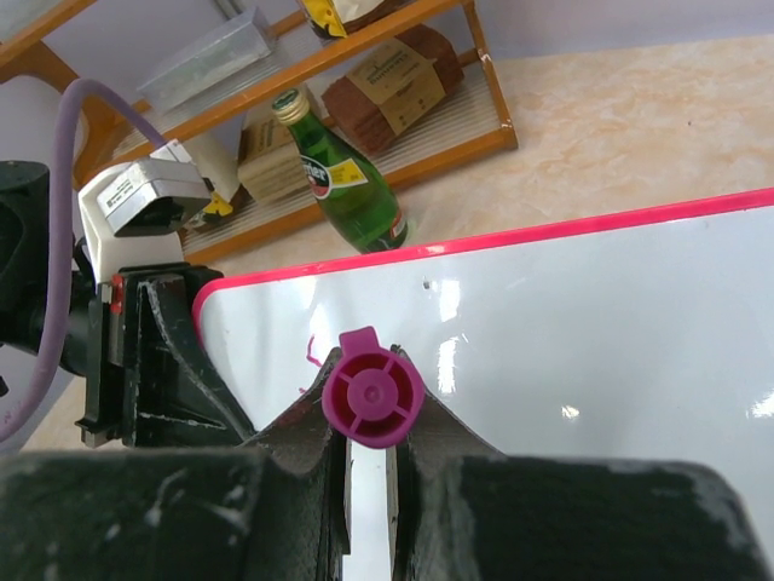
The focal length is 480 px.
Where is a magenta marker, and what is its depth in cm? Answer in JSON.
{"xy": [375, 387], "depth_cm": 7.7}
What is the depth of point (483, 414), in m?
0.195
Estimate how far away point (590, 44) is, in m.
0.536
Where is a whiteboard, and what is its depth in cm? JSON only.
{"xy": [606, 335], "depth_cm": 17.2}
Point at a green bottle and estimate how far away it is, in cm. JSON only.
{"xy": [356, 199], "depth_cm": 43.5}
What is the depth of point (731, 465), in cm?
15.9
